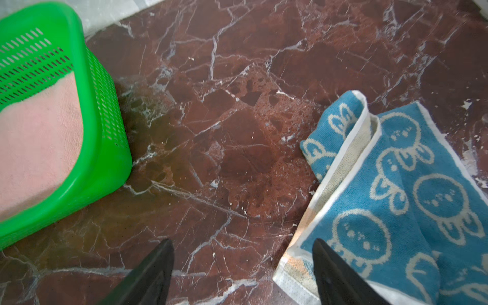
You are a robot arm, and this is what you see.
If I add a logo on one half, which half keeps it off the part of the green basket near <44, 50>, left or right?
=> Right.
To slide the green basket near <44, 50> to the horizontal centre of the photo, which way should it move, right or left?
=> Right.
